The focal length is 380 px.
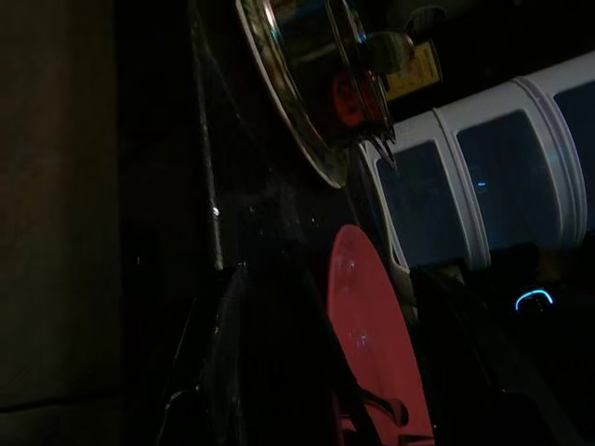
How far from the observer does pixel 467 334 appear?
0.074 m

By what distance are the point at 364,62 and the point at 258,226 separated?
0.115 m

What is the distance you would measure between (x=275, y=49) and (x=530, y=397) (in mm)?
205

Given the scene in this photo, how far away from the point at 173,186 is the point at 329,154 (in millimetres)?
139

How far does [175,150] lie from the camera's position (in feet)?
0.527

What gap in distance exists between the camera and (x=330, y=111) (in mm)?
238

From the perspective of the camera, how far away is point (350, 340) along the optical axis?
0.235 meters

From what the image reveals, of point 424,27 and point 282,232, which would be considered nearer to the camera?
point 282,232

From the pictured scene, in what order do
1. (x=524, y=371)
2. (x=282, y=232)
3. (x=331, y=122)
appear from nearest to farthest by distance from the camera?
1. (x=524, y=371)
2. (x=282, y=232)
3. (x=331, y=122)

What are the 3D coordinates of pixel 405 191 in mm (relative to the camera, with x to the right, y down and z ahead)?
(149, -26, 504)

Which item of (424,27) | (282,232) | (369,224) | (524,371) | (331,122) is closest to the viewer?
(524,371)

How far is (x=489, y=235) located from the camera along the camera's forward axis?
1.573ft

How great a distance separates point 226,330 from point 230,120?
120mm

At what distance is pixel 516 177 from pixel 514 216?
53 mm

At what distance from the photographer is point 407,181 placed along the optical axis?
1.643 ft

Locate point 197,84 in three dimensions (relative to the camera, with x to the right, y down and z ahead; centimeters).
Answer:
(-4.3, -5.6, 16.5)

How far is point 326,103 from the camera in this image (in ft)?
0.770

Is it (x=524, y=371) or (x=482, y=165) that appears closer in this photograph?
(x=524, y=371)

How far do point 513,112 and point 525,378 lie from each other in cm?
49.3

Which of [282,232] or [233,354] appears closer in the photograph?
[233,354]

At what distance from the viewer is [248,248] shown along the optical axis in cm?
15.6

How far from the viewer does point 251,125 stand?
19.9 cm

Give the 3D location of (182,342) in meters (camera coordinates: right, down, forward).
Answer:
(-0.022, 0.026, 0.073)
